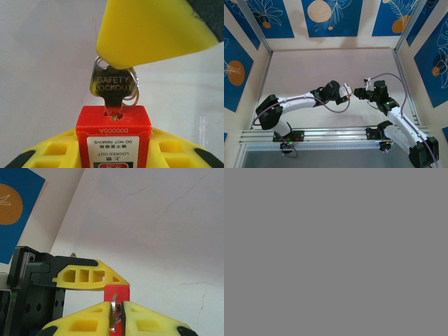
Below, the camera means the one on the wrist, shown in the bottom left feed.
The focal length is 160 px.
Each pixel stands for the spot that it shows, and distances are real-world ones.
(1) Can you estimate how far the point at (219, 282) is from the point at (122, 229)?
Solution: Just about 24.4cm.
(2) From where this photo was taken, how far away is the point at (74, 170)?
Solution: 79.5cm from the camera.
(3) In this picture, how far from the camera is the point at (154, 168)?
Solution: 38.8cm from the camera.
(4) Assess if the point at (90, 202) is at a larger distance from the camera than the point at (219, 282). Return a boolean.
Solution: True
